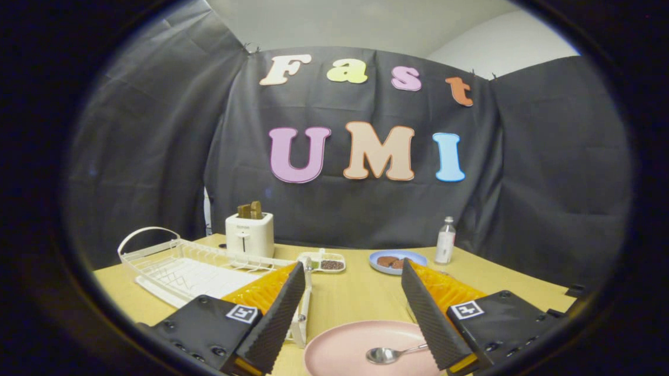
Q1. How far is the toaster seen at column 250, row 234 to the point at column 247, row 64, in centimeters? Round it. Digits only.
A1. 114

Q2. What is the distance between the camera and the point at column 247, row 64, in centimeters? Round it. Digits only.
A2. 87

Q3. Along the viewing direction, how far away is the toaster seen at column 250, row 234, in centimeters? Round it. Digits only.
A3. 49

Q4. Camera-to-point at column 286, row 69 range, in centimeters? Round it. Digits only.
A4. 92

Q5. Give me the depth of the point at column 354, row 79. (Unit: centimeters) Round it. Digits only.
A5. 93

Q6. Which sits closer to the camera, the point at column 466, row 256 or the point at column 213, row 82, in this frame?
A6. point at column 466, row 256

